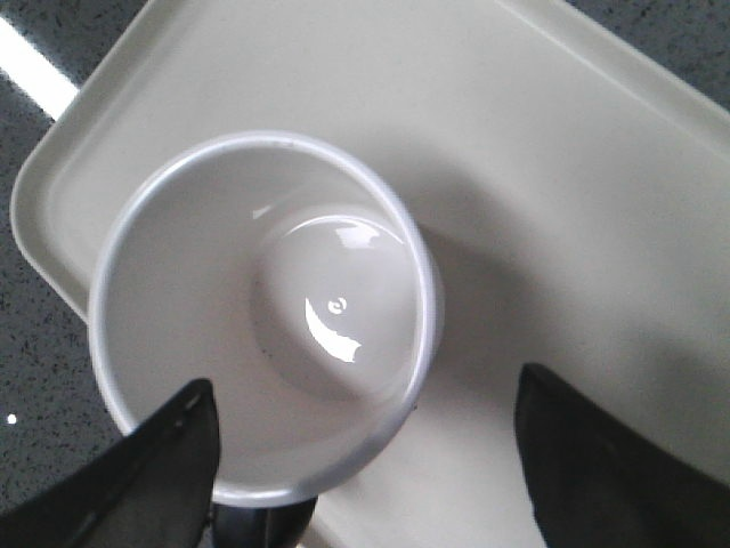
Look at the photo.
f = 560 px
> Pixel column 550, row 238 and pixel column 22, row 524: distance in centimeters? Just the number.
18.8
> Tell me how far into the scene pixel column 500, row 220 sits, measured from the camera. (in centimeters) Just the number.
21.8
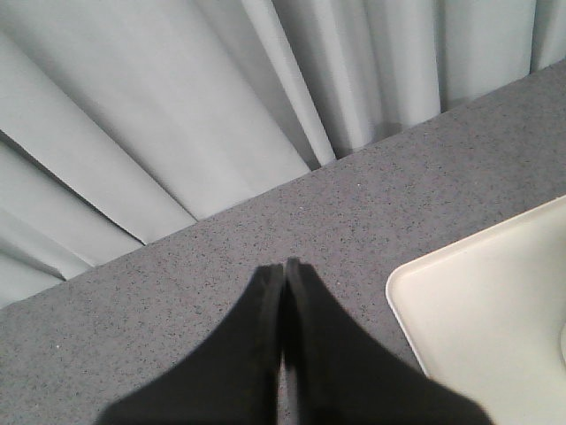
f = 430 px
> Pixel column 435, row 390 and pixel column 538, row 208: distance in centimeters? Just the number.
50.6
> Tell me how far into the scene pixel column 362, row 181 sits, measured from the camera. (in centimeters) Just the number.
61.9
